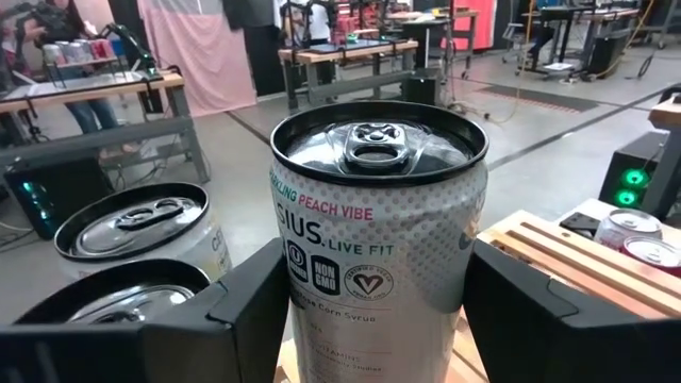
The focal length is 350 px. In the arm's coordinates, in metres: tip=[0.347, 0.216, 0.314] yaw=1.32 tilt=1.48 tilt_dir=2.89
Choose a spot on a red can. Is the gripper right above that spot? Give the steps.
Red can: pixel (651, 250)
Spot straight below the gripper: (374, 254)
Offset right in the picture ≈ 0.337 m
Offset up in the picture ≈ 0.235 m
Picture right, in the arm's axes = (cos(yaw), sin(yaw)) = (cos(1.32), sin(1.32)) = (0.248, 0.969)
Picture up, in the arm's axes = (-sin(yaw), cos(yaw)) = (-0.969, 0.248)
Move = offset right × picture right + offset up × picture up = 0.337 × (0.248, 0.969) + 0.235 × (-0.969, 0.248) = (-0.144, 0.385) m
Target = tip + move = (0.347, 0.216) + (-0.144, 0.385) = (0.203, 0.601) m
Distance to move = √((-0.144)² + 0.385²) = 0.411 m
Lined up (within 0.02 m)? 0.411 ≥ 0.02, so no
